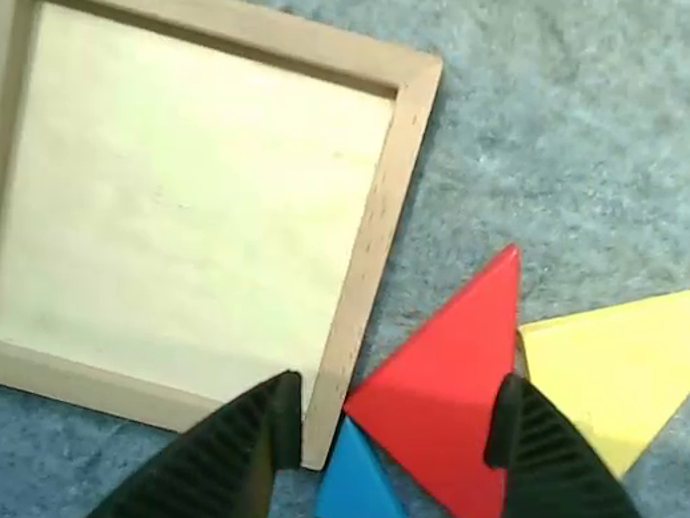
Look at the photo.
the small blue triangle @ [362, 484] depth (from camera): 0.176 m
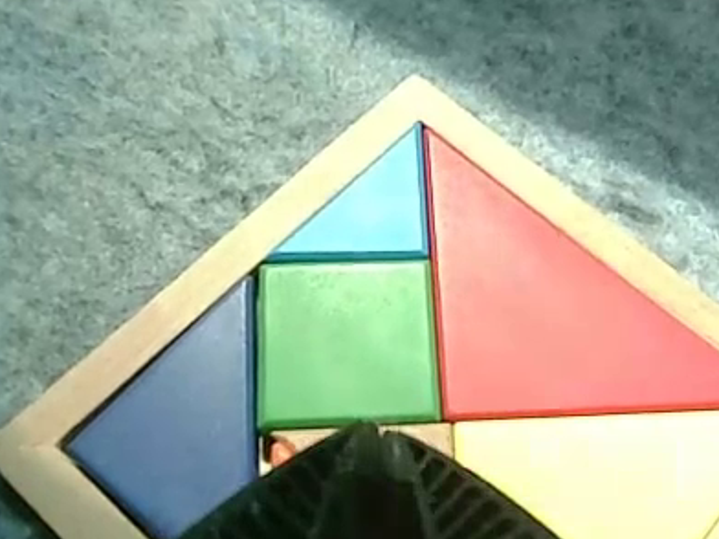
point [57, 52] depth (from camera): 0.209 m
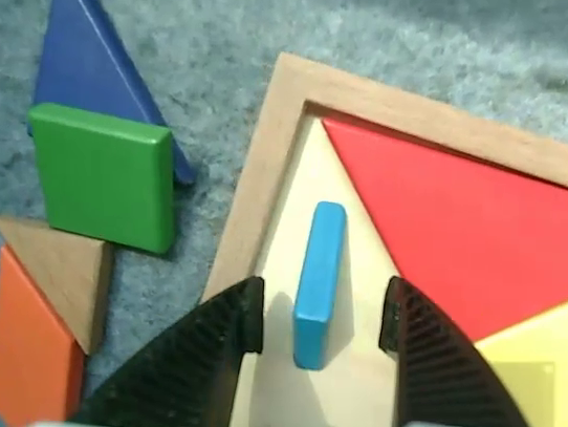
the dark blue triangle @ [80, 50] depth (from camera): 0.125 m
